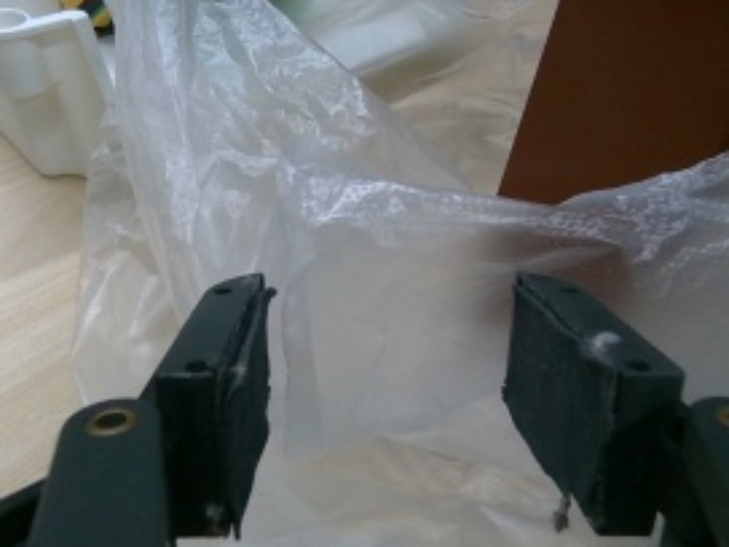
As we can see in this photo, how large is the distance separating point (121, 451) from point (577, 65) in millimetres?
128

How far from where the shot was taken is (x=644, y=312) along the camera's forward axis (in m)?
0.105

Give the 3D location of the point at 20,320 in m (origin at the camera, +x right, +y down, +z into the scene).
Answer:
(-0.126, 0.017, 0.207)

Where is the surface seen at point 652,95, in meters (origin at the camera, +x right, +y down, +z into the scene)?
(0.064, -0.040, 0.131)

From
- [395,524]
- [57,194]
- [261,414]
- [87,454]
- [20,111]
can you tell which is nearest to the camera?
[87,454]

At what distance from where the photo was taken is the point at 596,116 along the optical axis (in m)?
0.142

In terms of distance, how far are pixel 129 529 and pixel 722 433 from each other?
0.060 meters

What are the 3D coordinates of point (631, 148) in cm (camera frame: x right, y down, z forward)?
(6.3, -3.0, 14.0)

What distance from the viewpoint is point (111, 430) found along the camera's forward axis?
6.5 cm

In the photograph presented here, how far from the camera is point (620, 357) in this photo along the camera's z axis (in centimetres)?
7.1

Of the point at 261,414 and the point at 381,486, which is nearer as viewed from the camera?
the point at 261,414

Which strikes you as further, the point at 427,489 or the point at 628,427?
the point at 427,489

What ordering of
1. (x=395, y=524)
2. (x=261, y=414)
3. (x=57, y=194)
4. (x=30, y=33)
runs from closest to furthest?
(x=261, y=414)
(x=395, y=524)
(x=30, y=33)
(x=57, y=194)

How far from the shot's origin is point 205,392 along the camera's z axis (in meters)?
0.070

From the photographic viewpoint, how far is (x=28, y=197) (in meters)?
0.251

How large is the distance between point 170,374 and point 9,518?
0.023 m

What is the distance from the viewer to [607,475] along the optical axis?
0.235 feet

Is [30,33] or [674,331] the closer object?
[674,331]

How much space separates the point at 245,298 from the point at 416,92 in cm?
26.6

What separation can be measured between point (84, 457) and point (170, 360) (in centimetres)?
1.6

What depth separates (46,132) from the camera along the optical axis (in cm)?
23.2

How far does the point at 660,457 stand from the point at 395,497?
119 millimetres

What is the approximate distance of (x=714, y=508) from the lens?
0.056 meters
